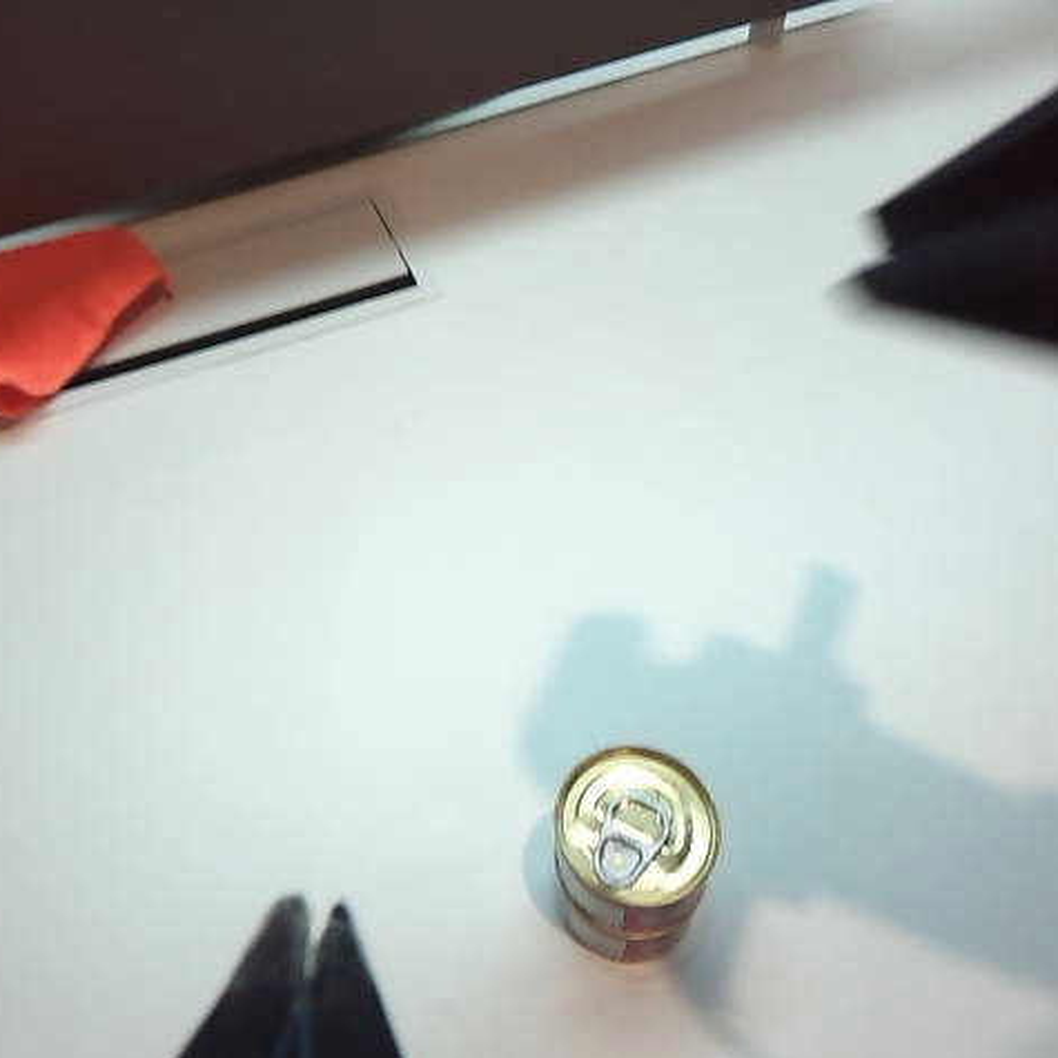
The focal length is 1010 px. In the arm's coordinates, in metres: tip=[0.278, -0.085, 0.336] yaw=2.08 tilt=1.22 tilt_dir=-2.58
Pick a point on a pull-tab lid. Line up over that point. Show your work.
Pull-tab lid: at (638, 831)
Going straight down, the gripper lands: below the picture
Gap right in the picture ≈ 0.054 m
Gap up in the picture ≈ 0.114 m
Picture right, in the arm's axes = (cos(yaw), sin(yaw)) = (cos(2.08), sin(2.08)) = (-0.487, 0.873)
Picture up, in the arm's axes = (-sin(yaw), cos(yaw)) = (-0.873, -0.487)
Move = gap right × picture right + gap up × picture up = 0.054 × (-0.487, 0.873) + 0.114 × (-0.873, -0.487) = (-0.126, -0.008) m
Goal = tip + move = (0.278, -0.085) + (-0.126, -0.008) = (0.152, -0.093) m
Length of the move = √((-0.126)² + (-0.008)²) = 0.126 m
Lined up already (within 0.02 m)? 0.126 ≥ 0.02, so no
